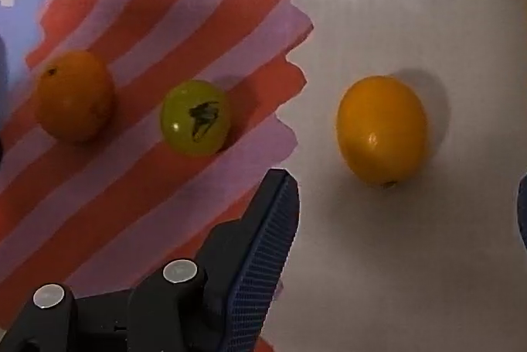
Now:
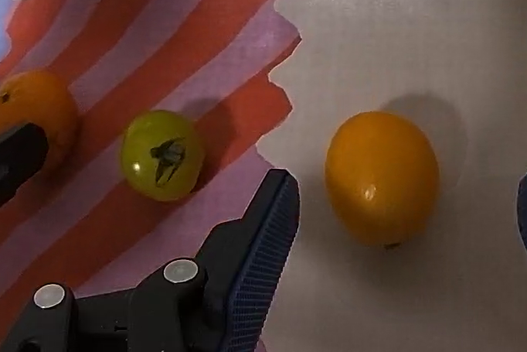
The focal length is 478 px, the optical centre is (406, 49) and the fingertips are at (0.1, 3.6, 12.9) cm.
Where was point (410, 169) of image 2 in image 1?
[405, 123]
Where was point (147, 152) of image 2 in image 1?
[186, 112]
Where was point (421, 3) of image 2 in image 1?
out of view
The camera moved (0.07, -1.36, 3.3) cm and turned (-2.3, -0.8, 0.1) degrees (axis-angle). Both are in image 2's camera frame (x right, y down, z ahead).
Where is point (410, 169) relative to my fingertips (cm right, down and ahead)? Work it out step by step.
In image 1: (405, 123)
Lens distortion: small
Corrected for the turn = (405, 123) rotated by (2.3, 0.8, -0.1) degrees = (412, 103)
Disparity in y = 103 - 169 = -66 px
Pixels from centre = 103 - 49 = 54 px
Depth = (focal length × move down - pixels from centre × move ahead) / disparity = (478 × (-1.36) - 54 × 3.3) / (-66) = (-650.08 - 178.2) / (-66) = -828.28 / (-66) = 12.5 cm
Right of the camera = (x - centre x) × depth / focal length = (410 - 406) × 12.5 / 478 = 0.1 cm
Down from the camera = (y - centre y) × depth / focal length = (169 - 49) × 12.5 / 478 = 3.1 cm
From the fingertips = (right, down, depth) - fingertips = (0.1, 3.1, 12.5) - (0.1, 3.6, 12.9) = (0.0, -0.5, -0.4) cm
Would closing now pinch that exact spot? yes
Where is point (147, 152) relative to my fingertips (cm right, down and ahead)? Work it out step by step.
In image 1: (186, 112)
Lens distortion: too large to triangulate
Estimated depth ≈ 12.5 cm
Right of the camera ≈ -7.7 cm
Down from the camera ≈ 3.1 cm
From the fingertips = (right, down, depth) - fingertips = (-7.7, 3.1, 12.5) - (0.1, 3.6, 12.9) = (-7.8, -0.5, -0.4) cm
Would closing now pinch that exact spot? no
